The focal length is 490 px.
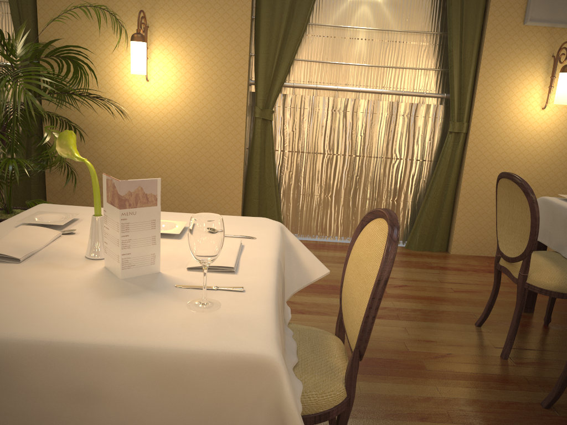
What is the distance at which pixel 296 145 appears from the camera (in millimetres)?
4240

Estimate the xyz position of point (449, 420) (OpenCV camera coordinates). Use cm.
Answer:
(69, 87, 205)

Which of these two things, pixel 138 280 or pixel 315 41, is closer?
pixel 138 280

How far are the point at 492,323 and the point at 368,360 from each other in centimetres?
99

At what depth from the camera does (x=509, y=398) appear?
7.32 feet

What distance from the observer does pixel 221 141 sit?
4.04 meters

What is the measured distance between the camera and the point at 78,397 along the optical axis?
103 cm

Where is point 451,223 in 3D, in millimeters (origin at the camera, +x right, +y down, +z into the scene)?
(1476, 95, 4312)

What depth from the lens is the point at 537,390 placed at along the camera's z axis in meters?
2.31

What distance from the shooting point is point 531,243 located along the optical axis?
242 cm

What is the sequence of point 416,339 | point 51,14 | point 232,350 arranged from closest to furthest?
point 232,350
point 416,339
point 51,14

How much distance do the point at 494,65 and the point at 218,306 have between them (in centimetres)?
355

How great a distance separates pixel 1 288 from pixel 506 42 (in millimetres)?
3911

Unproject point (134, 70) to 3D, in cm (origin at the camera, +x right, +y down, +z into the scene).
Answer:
(-109, -105, 360)

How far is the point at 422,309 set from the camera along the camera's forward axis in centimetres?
311

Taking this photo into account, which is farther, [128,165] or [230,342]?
[128,165]

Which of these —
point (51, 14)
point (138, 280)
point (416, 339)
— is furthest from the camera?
point (51, 14)

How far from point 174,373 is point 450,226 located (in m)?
3.70

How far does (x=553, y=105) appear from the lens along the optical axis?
13.1 ft

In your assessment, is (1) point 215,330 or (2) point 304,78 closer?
(1) point 215,330

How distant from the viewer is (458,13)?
3.84 metres

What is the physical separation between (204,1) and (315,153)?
150 centimetres

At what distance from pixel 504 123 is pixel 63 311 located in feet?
12.5
